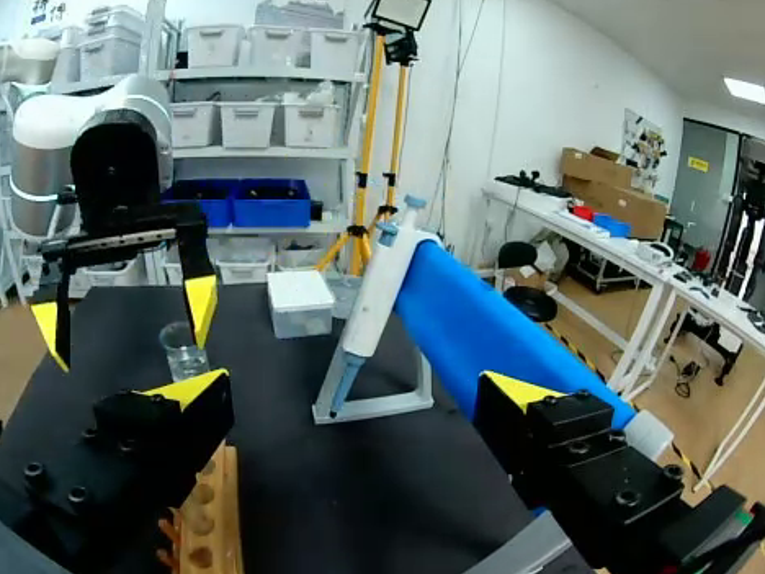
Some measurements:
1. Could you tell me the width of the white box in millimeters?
109
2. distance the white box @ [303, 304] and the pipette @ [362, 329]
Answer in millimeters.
288
